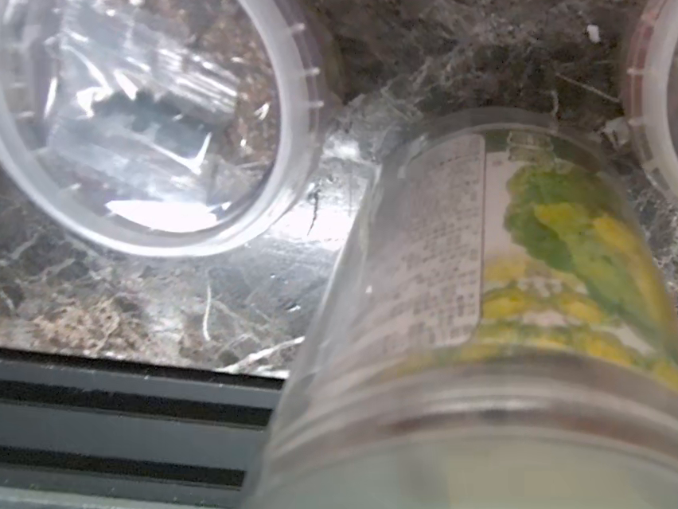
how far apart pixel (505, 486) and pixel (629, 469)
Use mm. 15 mm
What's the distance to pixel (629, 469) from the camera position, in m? 0.059 m
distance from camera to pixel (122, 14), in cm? 12.5 cm
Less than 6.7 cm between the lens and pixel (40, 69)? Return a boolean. false
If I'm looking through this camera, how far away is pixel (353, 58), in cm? 17.5 cm
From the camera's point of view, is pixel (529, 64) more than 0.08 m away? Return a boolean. true
